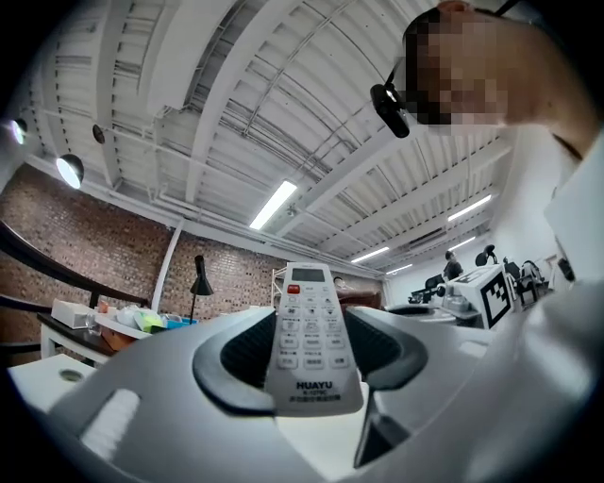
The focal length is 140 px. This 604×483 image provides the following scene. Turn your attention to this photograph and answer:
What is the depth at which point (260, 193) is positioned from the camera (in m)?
2.55

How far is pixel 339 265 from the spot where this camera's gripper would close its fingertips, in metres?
5.11

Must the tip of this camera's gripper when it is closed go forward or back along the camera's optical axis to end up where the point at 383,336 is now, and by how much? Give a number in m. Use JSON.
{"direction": "back", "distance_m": 0.048}

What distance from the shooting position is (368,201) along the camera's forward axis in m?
2.80

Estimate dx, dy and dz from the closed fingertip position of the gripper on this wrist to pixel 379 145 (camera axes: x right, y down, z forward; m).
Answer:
(0.945, -1.247, 1.426)

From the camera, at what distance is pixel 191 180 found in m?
1.79

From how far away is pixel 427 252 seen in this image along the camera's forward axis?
4.37 m

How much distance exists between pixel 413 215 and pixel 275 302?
4.03m

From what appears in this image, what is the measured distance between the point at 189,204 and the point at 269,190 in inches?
58.62

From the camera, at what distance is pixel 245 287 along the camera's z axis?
2.74 m

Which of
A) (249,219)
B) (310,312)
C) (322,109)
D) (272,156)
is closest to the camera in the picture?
(310,312)

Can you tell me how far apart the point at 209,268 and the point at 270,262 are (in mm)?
1397

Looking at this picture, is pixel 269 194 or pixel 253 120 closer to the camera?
pixel 253 120

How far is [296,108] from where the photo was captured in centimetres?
137.1

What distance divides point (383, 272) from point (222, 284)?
571.0cm

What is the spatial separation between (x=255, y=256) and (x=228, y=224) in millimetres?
946

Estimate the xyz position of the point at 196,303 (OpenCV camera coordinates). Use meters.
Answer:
(-1.889, 1.133, 2.000)

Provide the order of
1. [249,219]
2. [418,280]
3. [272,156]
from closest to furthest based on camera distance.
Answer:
[272,156], [249,219], [418,280]

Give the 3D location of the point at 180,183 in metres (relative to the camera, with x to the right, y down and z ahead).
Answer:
(-2.332, -1.021, 2.069)

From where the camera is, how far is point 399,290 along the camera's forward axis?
497.8 cm

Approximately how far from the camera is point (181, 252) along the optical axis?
7.104 feet

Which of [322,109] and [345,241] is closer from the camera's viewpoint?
[322,109]

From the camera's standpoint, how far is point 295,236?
3.88 metres

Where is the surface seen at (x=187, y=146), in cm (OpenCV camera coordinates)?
(-176.7, -136.7, 154.9)

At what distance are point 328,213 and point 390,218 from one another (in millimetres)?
1381

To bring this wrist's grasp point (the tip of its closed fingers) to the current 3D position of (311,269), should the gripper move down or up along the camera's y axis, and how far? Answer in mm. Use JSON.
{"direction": "up", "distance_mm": 25}

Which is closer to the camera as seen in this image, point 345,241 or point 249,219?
point 249,219
